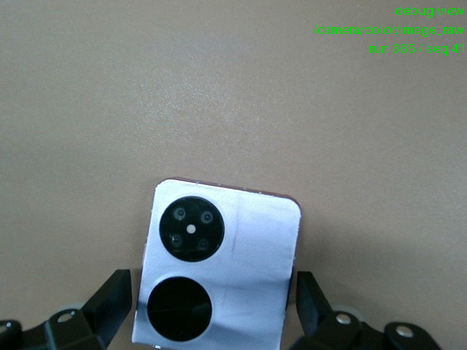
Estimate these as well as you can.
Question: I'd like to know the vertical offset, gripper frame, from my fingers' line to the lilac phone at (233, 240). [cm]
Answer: 3.0 centimeters up.

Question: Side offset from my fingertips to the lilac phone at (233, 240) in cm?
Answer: 1.0 centimeters right.

